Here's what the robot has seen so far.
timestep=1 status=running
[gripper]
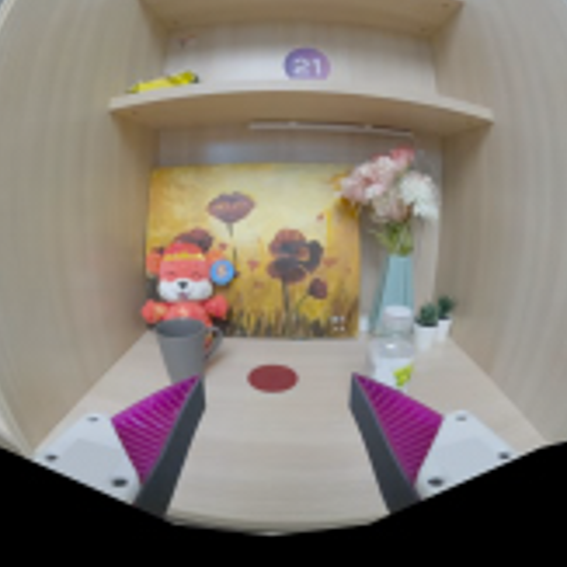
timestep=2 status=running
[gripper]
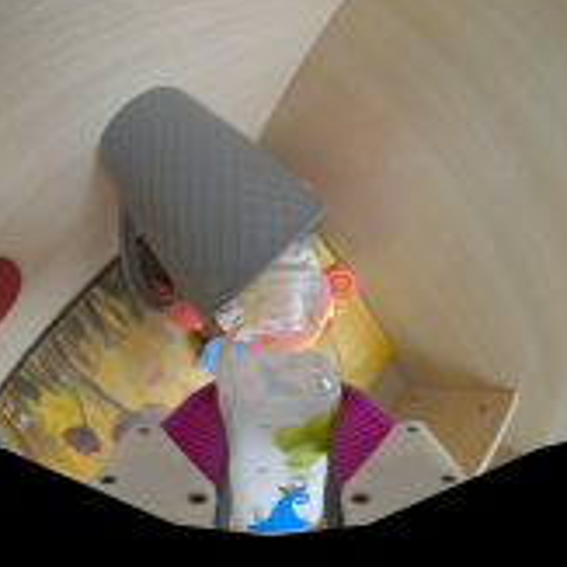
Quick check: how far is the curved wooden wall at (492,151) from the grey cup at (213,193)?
0.206 meters
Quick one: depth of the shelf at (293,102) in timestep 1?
0.498 meters
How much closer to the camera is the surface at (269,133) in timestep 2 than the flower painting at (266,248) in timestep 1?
0.339 meters
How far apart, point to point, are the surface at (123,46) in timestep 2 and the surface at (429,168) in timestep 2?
0.243 meters
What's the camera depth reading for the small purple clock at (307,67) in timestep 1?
0.592 meters
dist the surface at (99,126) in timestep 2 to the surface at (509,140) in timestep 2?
0.263 meters
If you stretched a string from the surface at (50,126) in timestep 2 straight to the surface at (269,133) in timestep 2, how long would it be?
0.288 meters
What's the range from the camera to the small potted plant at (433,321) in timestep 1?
0.615 meters
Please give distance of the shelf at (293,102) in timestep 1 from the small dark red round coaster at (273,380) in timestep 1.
0.514 meters
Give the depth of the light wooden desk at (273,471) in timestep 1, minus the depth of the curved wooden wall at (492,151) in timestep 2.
0.151 meters
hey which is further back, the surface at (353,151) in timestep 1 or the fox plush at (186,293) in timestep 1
The surface at (353,151) in timestep 1
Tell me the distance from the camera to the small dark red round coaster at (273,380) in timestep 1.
0.527 meters
